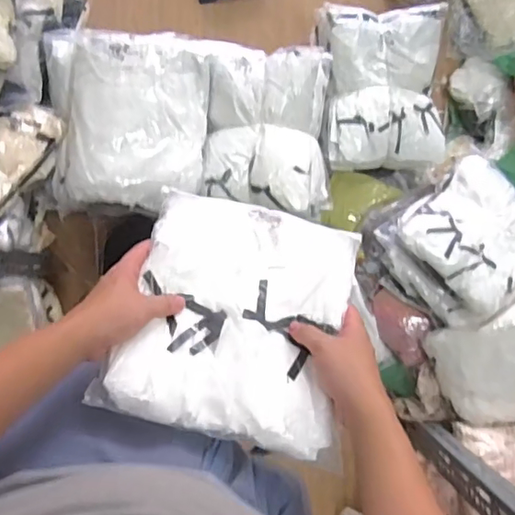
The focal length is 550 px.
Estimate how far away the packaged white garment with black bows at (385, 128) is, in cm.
121.9
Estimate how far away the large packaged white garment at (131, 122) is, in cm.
102.9
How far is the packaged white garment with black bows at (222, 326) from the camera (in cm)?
57.1
